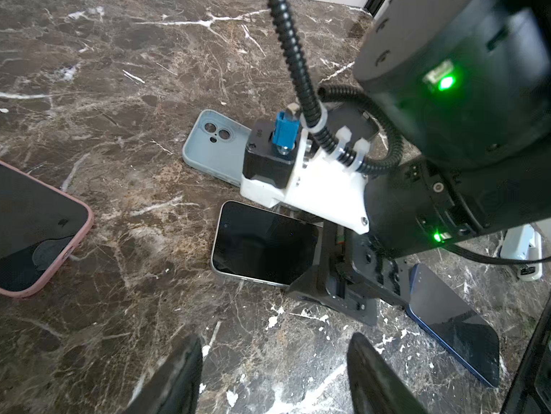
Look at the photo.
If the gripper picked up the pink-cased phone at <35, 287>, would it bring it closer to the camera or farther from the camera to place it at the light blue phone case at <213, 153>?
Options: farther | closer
farther
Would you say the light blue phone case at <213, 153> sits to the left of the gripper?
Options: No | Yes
Yes
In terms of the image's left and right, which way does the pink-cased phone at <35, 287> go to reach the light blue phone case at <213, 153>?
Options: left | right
right
